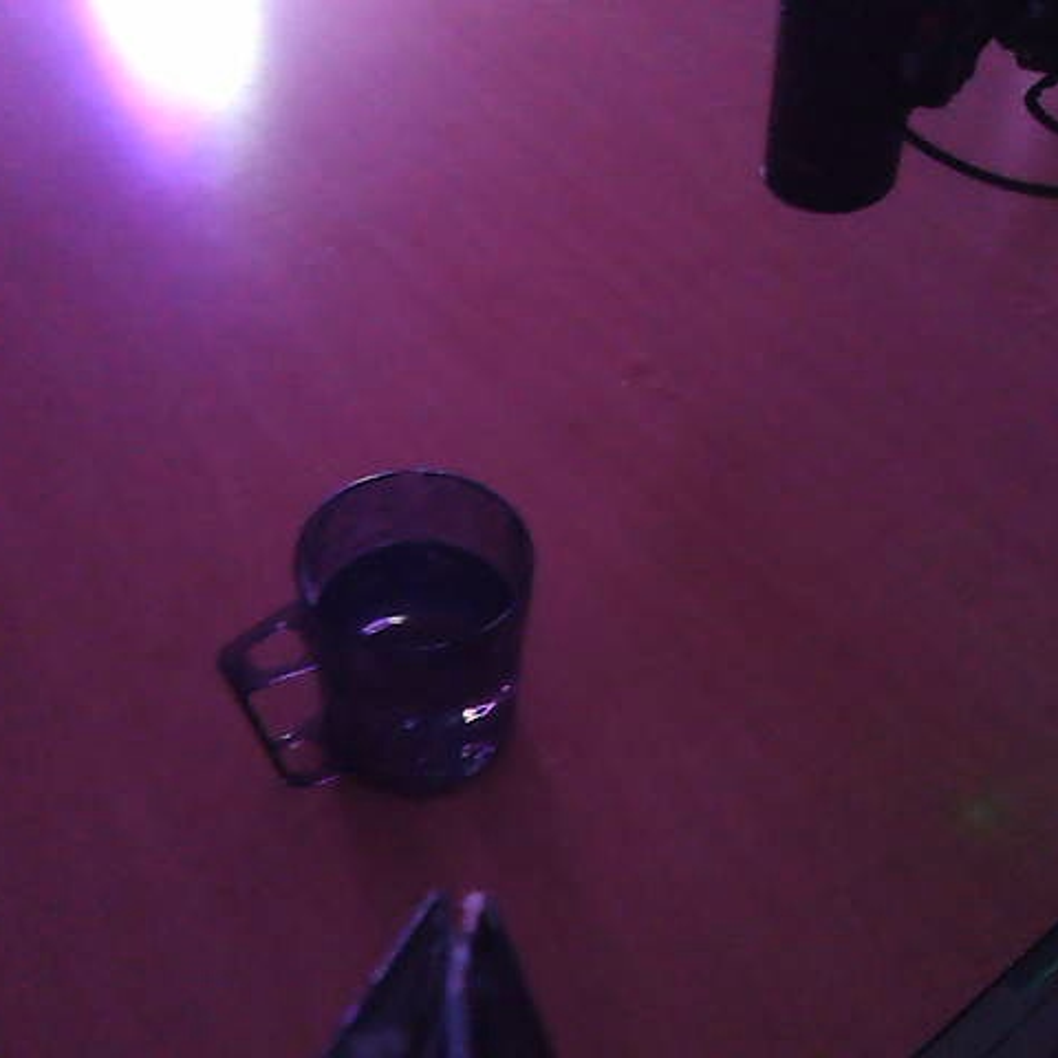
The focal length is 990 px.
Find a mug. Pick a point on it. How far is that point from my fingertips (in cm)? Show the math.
Where the fingertips would meet: at (462, 921), depth ~ 21.8 cm
Mug: at (413, 563), depth ~ 34.7 cm
Ahead = object depth - fingertip depth = 34.7 - 21.8 = 12.9 cm
Right of the fingertips ~ -2.9 cm
Down from the fingertips ~ -7.5 cm
Straight-line distance = sqrt(ahead**2 + right**2 + down**2) = sqrt(12.9**2 + (-2.9)**2 + (-7.5)**2) = 15.2 cm
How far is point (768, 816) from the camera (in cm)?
37.7
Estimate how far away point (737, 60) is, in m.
0.76
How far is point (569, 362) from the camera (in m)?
0.53
